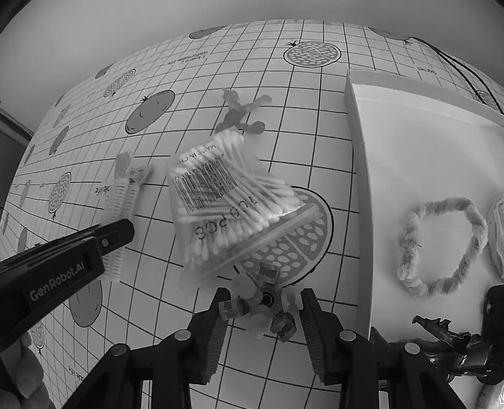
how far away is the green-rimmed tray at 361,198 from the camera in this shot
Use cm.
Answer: 12.4
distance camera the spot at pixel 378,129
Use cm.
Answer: 14.9
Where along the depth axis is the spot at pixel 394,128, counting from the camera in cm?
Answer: 14.6
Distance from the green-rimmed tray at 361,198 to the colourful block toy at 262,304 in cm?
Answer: 8.6
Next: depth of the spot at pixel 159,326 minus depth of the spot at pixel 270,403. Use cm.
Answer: 3.6
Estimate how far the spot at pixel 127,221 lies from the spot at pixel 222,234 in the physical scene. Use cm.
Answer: 8.6
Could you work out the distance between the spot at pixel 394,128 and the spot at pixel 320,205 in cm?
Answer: 9.6
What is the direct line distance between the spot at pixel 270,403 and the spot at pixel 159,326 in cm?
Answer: 9.6
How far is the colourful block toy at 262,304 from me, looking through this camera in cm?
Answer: 10.3
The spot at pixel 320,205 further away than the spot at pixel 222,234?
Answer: Yes.
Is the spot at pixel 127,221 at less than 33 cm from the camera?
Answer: Yes.
